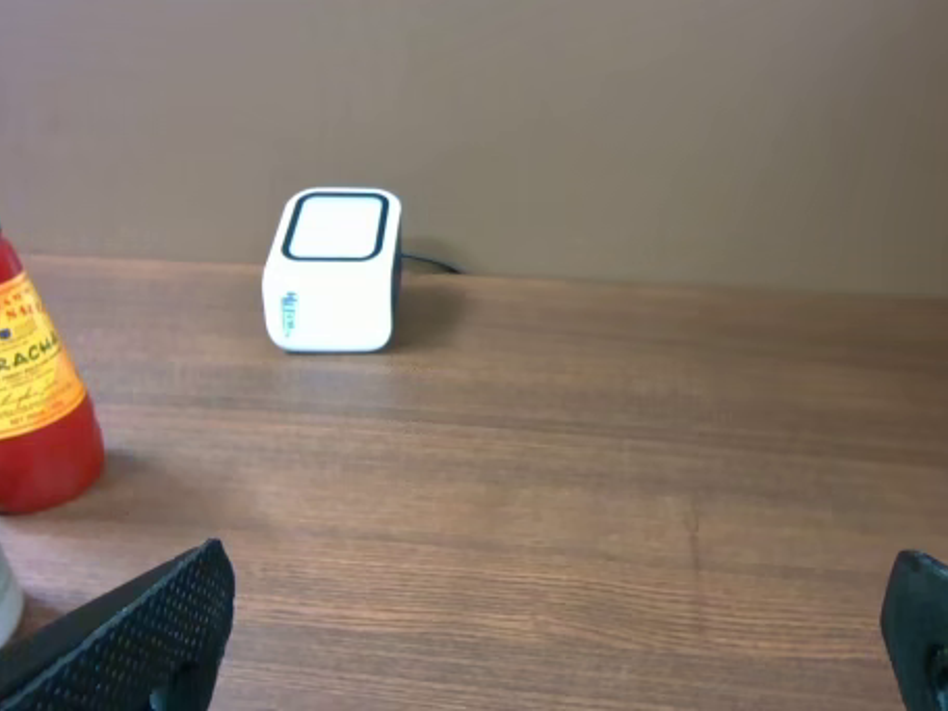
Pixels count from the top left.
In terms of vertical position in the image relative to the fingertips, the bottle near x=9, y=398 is further up.
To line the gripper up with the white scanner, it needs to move 16.5 cm left.
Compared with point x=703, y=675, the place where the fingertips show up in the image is higher.
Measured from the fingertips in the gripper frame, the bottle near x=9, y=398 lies 25.7 cm left, 8.5 cm down and 19.6 cm forward.
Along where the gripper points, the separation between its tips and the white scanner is 38.4 cm.
